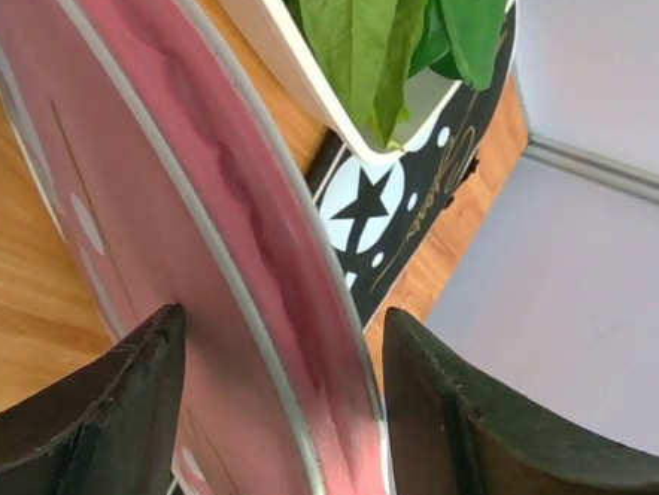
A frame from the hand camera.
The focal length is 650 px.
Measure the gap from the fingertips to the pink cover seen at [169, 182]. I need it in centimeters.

3.9 centimetres

